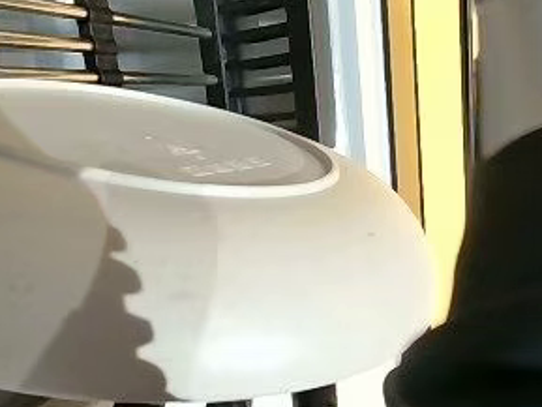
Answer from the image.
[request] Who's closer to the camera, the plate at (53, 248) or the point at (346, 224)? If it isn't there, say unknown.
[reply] the plate at (53, 248)
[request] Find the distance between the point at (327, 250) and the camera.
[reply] 0.129m
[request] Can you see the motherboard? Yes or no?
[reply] no
